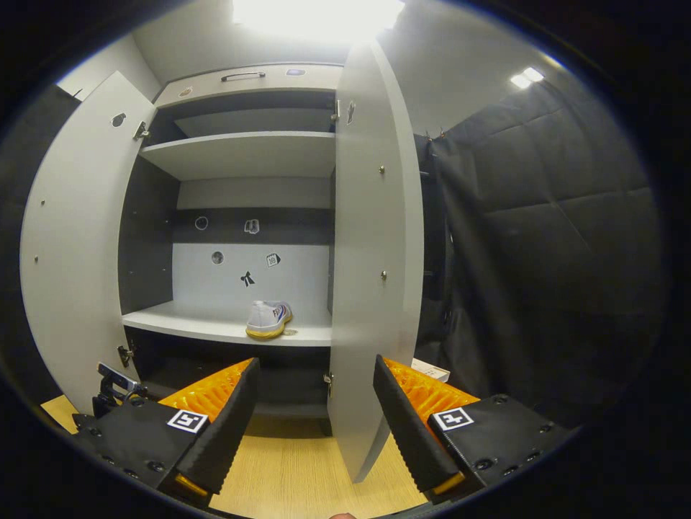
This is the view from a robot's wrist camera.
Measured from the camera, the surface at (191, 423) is 2.0in away.
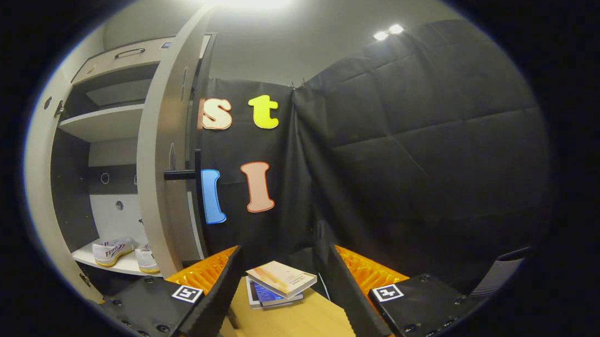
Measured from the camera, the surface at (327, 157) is 39.0in away.
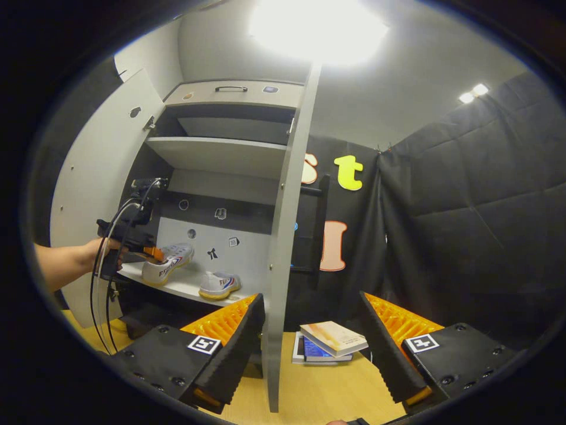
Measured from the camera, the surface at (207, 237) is 27.3in away.
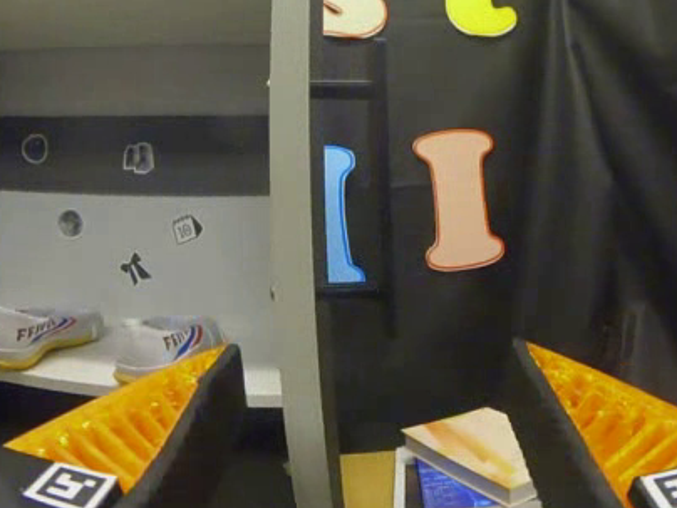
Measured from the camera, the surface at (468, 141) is 45.2in away.
